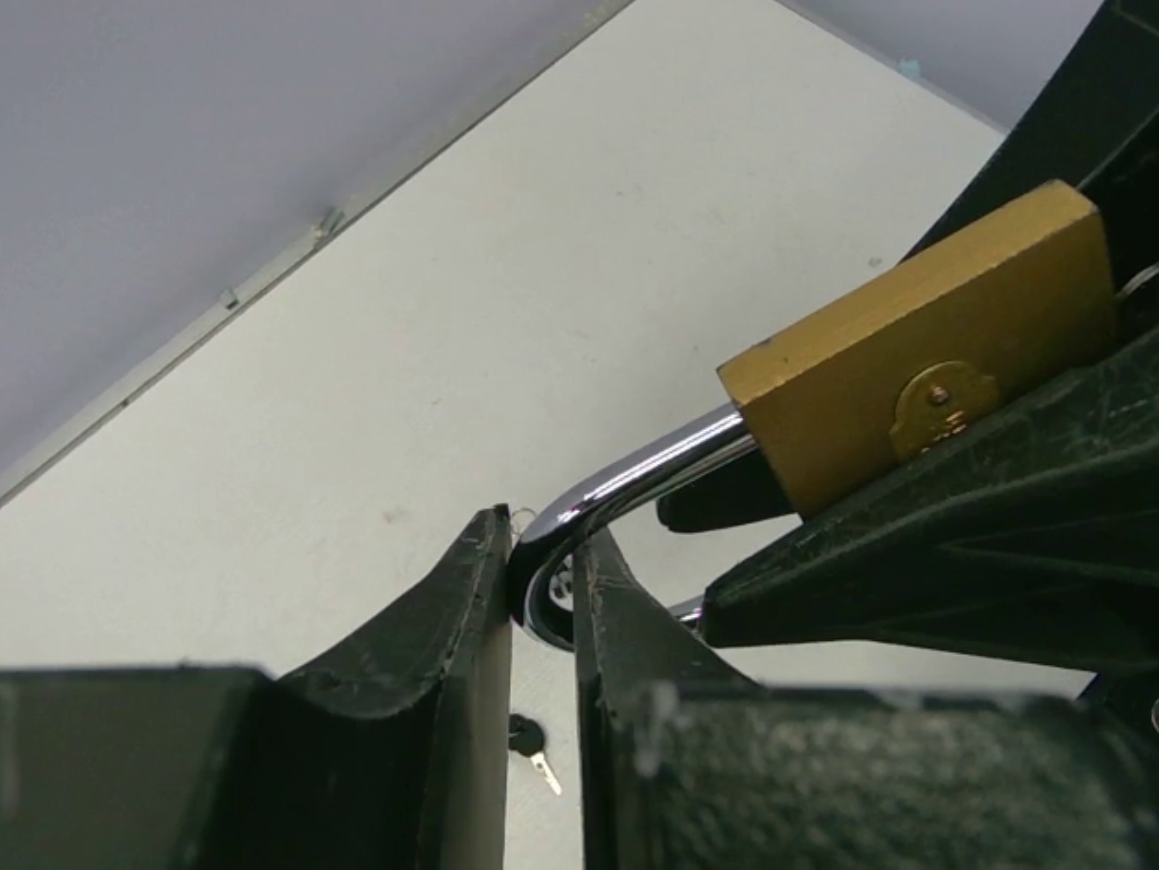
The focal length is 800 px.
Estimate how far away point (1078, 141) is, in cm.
11.4
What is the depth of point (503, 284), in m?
0.713
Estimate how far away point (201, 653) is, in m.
0.620
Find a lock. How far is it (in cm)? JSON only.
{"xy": [909, 345], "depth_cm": 10.7}
